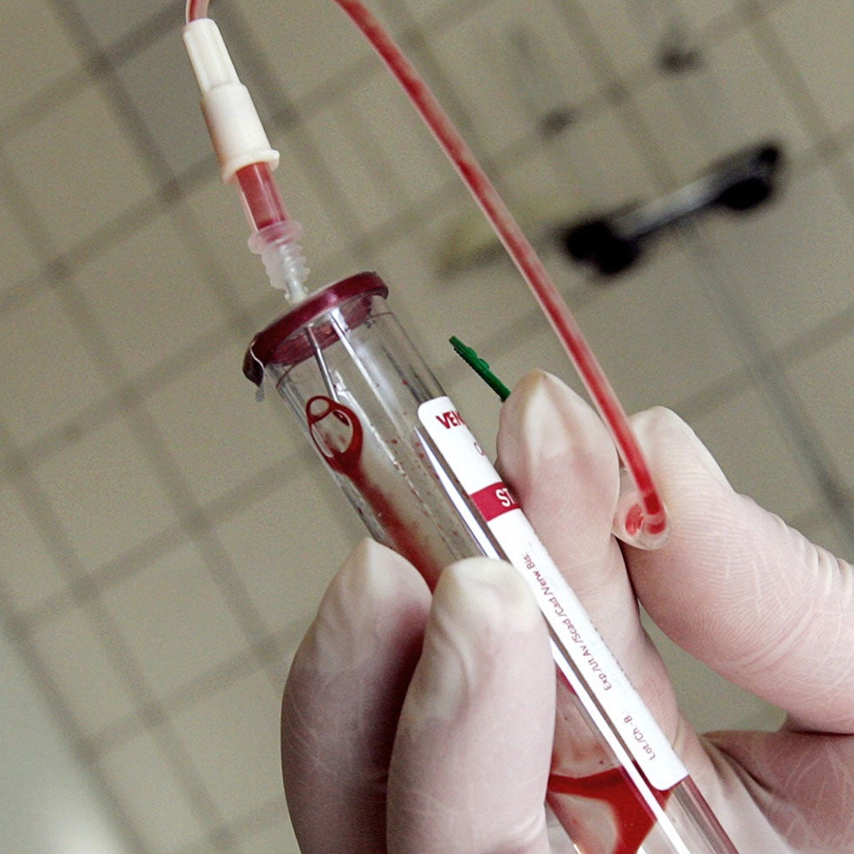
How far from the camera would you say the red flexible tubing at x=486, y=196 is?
The red flexible tubing at x=486, y=196 sits about 18.4cm away.
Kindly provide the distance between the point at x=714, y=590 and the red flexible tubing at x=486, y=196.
Straight line: 5.8cm.
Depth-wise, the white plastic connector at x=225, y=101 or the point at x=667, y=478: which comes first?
The white plastic connector at x=225, y=101 is the nearer one.
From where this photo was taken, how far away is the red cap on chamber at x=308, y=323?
17.8cm, roughly.
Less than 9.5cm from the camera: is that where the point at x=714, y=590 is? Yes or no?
No
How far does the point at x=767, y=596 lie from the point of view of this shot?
The depth is 21.1cm.
